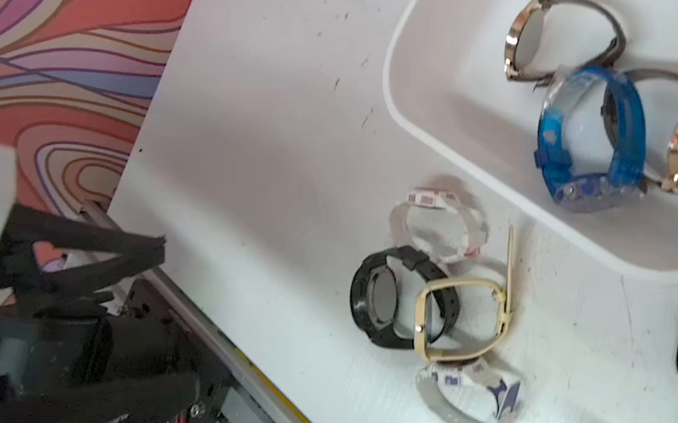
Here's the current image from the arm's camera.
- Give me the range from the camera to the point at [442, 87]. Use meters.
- That's 0.374 meters.
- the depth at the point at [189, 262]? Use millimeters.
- Its depth is about 569 millimeters.
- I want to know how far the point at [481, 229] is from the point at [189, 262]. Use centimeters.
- I'd say 33.5 centimeters.
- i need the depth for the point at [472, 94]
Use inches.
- 14.2 inches, roughly.
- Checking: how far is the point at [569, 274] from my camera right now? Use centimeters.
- Estimated at 28.2 centimeters.
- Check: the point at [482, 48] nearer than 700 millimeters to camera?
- yes
